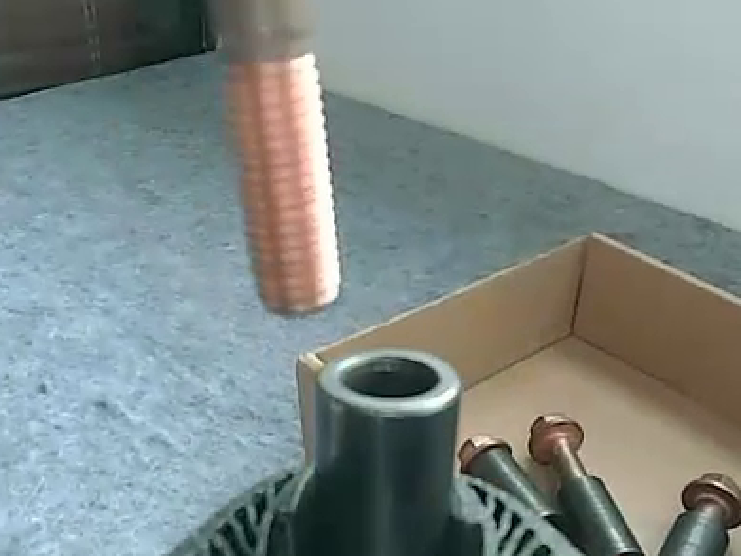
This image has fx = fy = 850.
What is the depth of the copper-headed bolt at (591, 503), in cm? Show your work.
True size ≈ 1.6 cm
Edges: (566, 516), (610, 494)
Size in pixels = sqrt((610 - 566)^2 + (516 - 494)^2) = 49 px
Depth = focal length * true size / size in pixels = 850 * 1.6 / 49 = 27.8 cm
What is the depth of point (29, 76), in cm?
65.6
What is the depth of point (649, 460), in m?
0.32
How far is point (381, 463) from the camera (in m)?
0.10
